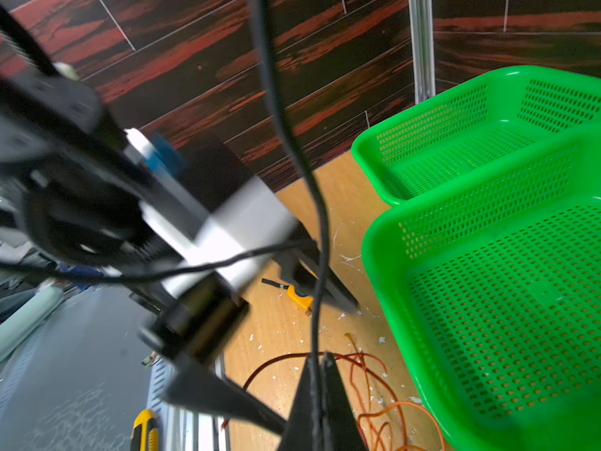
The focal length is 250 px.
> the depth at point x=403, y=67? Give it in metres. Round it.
0.71 m
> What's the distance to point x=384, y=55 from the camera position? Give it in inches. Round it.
27 in
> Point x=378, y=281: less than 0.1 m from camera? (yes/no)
no
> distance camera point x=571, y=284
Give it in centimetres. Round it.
29 cm
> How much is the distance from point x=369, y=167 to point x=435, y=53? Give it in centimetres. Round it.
48 cm
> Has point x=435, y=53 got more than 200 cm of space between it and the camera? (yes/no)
no
